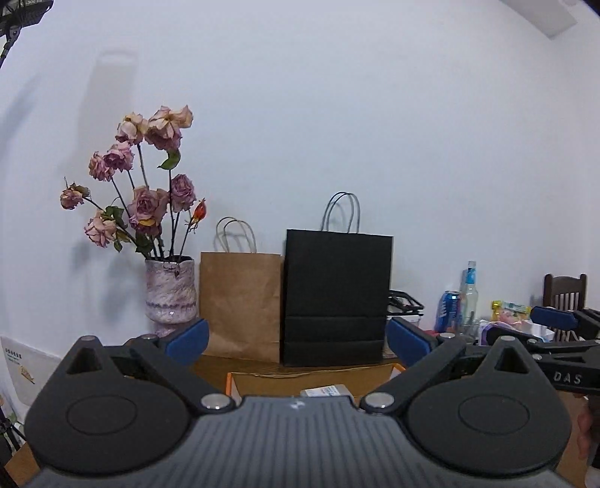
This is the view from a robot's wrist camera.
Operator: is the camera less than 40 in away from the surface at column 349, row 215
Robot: yes
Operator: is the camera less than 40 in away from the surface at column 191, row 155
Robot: yes
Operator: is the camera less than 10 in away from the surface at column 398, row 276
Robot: no
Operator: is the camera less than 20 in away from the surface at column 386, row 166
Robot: no
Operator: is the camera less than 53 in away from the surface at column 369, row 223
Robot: yes
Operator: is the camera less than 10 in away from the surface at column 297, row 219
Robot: no
